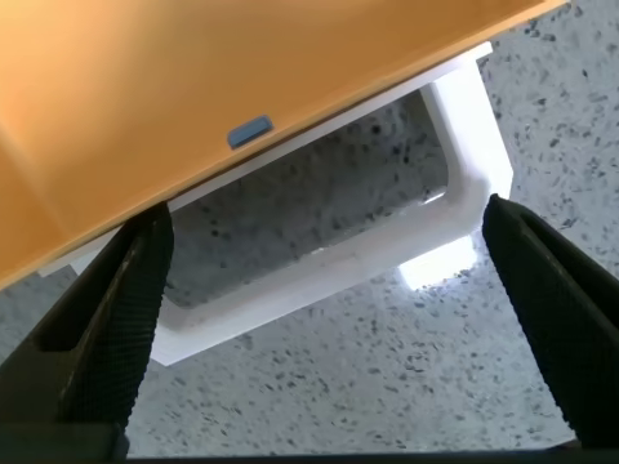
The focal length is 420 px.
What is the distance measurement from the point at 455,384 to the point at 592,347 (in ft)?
0.419

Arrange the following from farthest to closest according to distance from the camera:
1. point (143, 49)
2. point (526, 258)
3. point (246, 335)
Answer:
point (246, 335) → point (143, 49) → point (526, 258)

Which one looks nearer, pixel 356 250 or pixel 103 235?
pixel 103 235

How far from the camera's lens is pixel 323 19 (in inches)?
5.77

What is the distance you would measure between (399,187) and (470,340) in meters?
0.078

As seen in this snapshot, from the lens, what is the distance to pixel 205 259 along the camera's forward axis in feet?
0.582

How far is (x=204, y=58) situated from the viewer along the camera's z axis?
151 millimetres

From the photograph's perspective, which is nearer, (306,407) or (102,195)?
(102,195)

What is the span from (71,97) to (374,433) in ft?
0.651

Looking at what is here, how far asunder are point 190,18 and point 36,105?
67 mm

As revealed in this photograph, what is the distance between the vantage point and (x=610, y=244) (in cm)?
17.5

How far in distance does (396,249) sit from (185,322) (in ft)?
0.311

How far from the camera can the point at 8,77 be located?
14.9 centimetres

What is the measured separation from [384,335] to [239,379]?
0.071m

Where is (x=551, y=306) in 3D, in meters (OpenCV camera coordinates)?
(0.051, 0.016, 0.090)

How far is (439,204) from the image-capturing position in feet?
0.469

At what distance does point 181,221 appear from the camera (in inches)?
6.78

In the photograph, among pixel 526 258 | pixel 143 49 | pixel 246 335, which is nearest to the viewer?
pixel 526 258

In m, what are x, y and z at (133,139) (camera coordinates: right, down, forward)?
(-0.067, -0.035, 0.155)

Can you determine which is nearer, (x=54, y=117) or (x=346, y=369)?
(x=54, y=117)

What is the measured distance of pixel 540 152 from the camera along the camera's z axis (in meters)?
0.164

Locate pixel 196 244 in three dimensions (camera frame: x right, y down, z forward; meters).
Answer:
(-0.048, 0.005, 0.175)

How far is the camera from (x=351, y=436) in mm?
204
